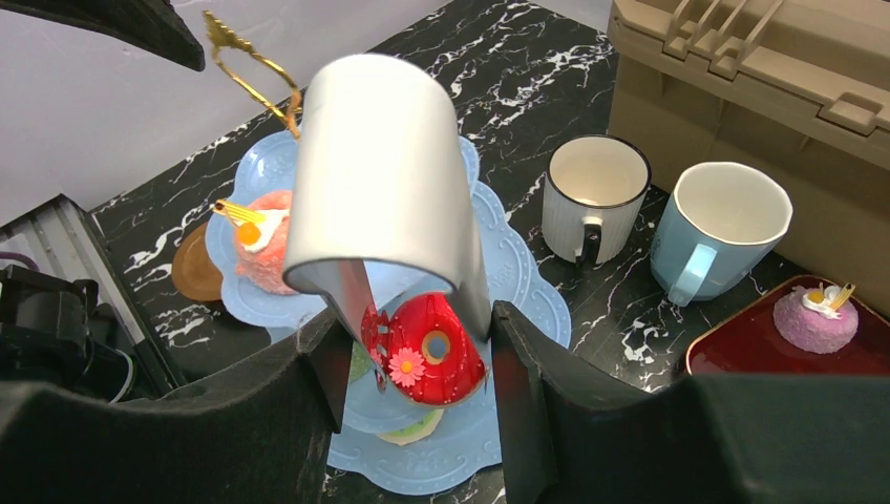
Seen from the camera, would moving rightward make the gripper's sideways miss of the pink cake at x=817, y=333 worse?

No

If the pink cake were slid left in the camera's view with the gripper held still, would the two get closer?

Yes

